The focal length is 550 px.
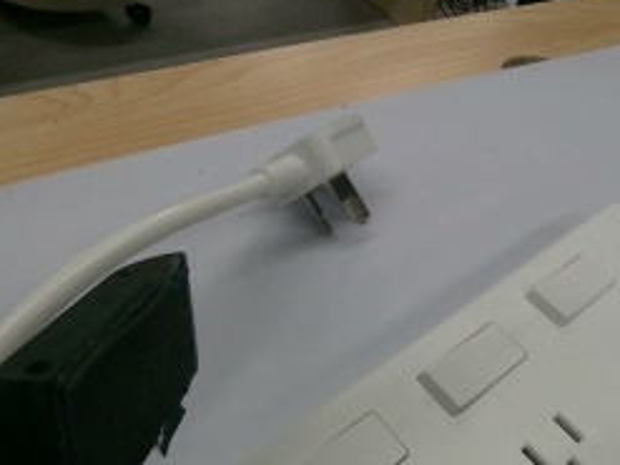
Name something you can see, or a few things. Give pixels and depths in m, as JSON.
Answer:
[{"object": "strip", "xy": [538, 433], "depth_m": 0.126}]

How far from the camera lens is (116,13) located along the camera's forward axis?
5.464 ft

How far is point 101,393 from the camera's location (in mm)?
68

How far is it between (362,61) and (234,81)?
0.08m

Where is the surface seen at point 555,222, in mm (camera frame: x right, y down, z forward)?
(100, -4, 211)

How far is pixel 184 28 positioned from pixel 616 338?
1.66 m

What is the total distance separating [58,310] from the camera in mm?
113

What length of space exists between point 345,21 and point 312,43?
1.46 m

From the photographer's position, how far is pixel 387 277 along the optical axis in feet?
0.63

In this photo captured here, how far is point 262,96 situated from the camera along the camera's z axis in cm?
30.4

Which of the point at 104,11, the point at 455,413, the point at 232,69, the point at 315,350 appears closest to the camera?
the point at 455,413

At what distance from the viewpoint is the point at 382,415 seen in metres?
0.13

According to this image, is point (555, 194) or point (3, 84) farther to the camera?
point (3, 84)

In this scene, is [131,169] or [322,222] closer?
[322,222]

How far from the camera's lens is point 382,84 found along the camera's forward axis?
316 millimetres

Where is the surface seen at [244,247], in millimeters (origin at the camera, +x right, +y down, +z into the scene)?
(-23, 6, 201)

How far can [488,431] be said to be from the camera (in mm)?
127
